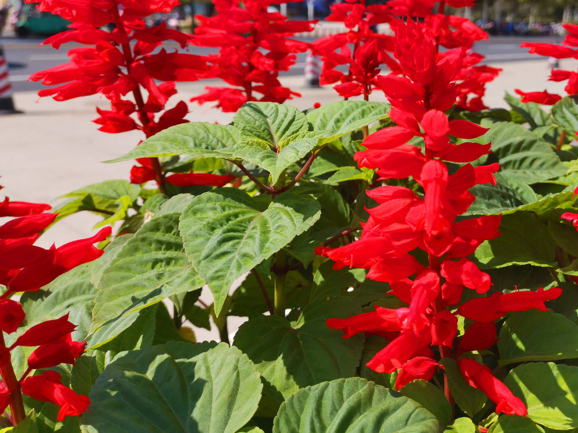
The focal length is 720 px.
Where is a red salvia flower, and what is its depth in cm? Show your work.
Pixel: (429, 225)
Edge pixels: (413, 23), (432, 372)
Apparent size = √((432 − 413)² + (372 − 23)²) = 350 px
Physical size ≈ 14.9 cm
Depth = focal length × physical size / apparent size = 720 × 14.9 / 350 = 30.7 cm
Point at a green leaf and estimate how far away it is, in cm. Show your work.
Pixel: (239, 232)
Edge pixels: (188, 255), (316, 202)
Apparent size = √((316 − 188)² + (255 − 202)²) = 139 px
Physical size ≈ 6.3 cm
Depth = focal length × physical size / apparent size = 720 × 6.3 / 139 = 32.6 cm
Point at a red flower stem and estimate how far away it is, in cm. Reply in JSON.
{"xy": [137, 95], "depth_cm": 37.4}
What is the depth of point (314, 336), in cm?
33.8
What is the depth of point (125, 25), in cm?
36.6
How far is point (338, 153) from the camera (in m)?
0.402
